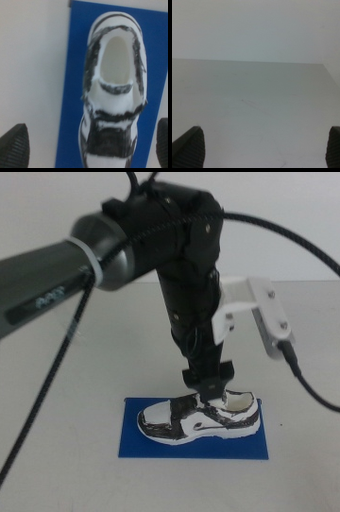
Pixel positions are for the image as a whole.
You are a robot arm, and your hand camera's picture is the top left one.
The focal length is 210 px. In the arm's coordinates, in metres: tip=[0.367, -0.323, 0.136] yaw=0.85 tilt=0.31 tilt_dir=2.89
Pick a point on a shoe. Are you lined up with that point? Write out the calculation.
Shoe: pixel (113, 84)
Where the gripper would land: (101, 120)
Offset right in the image: about 0.009 m
Offset up in the image: about 0.026 m
Image right, in the arm's axes = (cos(yaw), sin(yaw)) = (cos(0.85), sin(0.85)) = (0.660, 0.751)
Image up, in the arm's axes = (-sin(yaw), cos(yaw)) = (-0.751, 0.660)
Move = offset right * image right + offset up * image up = 0.009 * (0.660, 0.751) + 0.026 * (-0.751, 0.660) = (-0.014, 0.024) m
New position = tip + move = (0.367, -0.323) + (-0.014, 0.024) = (0.353, -0.299) m
Distance to move = sqrt((-0.014)^2 + 0.024^2) = 0.028 m
Lined up (within 0.02 m)? 0.028 >= 0.02, so no
